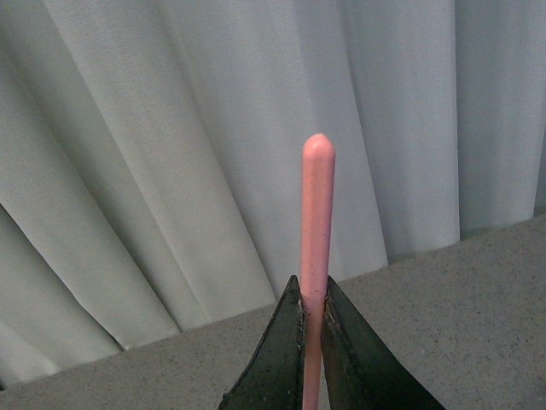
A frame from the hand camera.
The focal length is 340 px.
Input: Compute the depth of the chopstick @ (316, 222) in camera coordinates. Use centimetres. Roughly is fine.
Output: 8
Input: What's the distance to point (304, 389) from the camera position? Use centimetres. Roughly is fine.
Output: 10
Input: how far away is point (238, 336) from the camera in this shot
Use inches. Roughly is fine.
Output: 18
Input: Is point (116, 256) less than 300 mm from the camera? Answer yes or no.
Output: no
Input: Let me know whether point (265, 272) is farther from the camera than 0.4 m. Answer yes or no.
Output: yes
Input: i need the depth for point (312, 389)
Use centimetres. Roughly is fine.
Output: 10
